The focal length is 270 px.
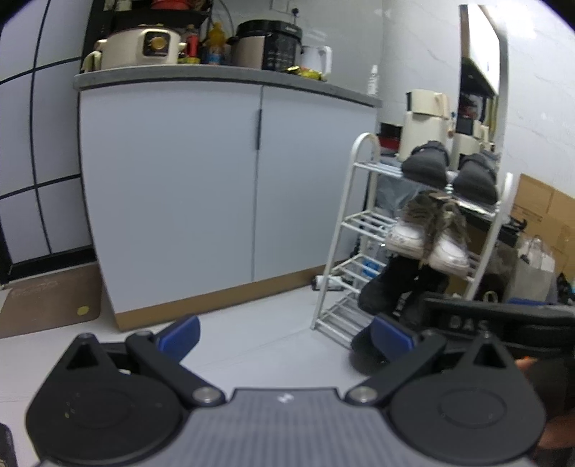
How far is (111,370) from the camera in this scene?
0.210 ft

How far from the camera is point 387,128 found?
1257 mm

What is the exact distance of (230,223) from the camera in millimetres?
808

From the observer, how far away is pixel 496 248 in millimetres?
937

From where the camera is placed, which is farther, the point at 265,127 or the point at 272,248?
the point at 272,248

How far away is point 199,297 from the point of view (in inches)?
34.18

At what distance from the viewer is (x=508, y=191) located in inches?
16.70

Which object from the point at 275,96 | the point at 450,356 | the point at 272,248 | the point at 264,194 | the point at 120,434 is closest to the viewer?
the point at 120,434

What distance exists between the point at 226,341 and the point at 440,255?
673mm

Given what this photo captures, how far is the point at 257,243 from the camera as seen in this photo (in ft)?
2.95

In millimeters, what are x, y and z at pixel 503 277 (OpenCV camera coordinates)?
(946, 103, 866)

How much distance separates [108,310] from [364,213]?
1.00 m

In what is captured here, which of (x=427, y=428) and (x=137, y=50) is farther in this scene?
(x=137, y=50)

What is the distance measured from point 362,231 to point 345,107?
468 millimetres

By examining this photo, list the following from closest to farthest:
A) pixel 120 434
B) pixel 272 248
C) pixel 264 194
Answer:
1. pixel 120 434
2. pixel 264 194
3. pixel 272 248

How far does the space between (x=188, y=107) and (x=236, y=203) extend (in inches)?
12.72

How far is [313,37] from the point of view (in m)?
1.10

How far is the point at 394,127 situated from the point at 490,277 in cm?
89.6

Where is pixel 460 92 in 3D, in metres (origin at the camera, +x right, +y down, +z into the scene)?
(1.763, -1.625, 1.882)

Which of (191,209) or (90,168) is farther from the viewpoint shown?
(191,209)

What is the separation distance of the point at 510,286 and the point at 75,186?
184.4cm

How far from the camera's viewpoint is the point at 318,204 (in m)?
0.96

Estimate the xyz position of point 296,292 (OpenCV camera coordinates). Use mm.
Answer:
(43, 163, 1090)
